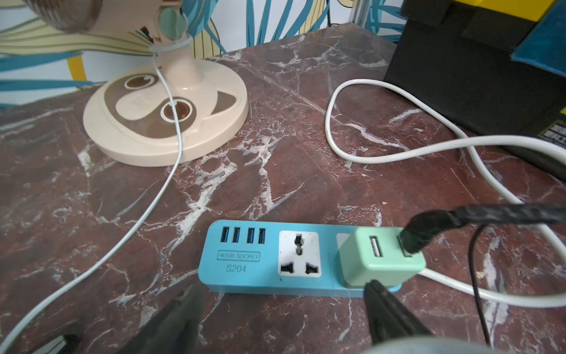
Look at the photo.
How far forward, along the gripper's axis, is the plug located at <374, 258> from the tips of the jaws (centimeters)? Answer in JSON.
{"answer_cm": 2.1}
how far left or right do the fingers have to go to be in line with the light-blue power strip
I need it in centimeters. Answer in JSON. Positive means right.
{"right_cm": -2.8}
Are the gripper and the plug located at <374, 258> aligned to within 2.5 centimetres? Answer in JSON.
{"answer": false}
